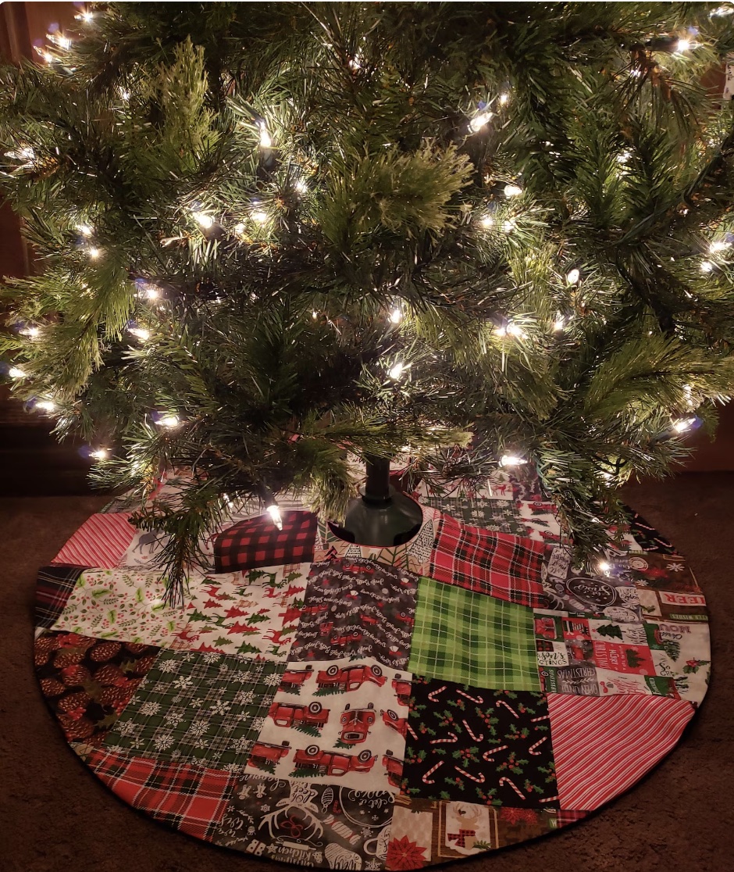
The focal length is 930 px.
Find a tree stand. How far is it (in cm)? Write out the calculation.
Location: (380, 511)
Edge pixels: (376, 544), (384, 458)
Apparent span = sqrt((384 - 376)**2 + (544 - 458)**2) = 86 px
Real span ~ 18.0 cm
Depth = focal length * real span / apparent span = 930 * 18.0 / 86 = 194.7 cm
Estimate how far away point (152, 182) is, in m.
1.26
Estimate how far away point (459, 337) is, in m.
1.39
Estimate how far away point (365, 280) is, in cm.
134.9
